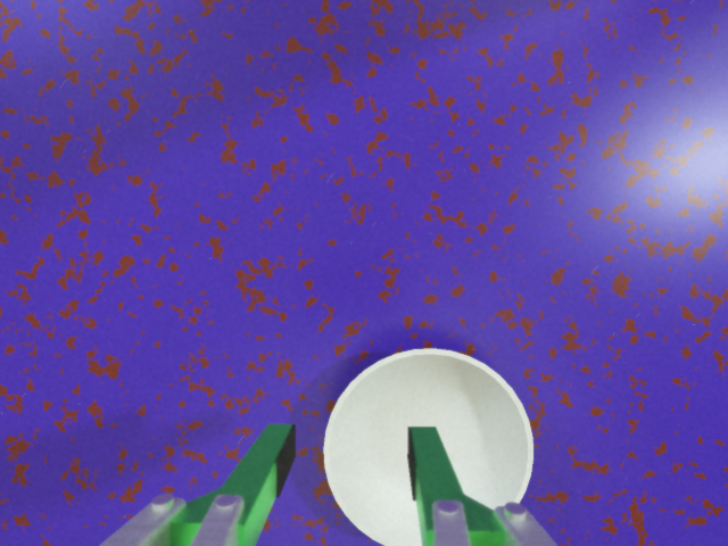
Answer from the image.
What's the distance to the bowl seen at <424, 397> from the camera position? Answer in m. The bowl seen at <424, 397> is at a depth of 0.244 m.
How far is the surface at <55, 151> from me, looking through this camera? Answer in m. The surface at <55, 151> appears at a camera distance of 0.243 m.
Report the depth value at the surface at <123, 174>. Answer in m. From the lens, the surface at <123, 174> is about 0.244 m away.
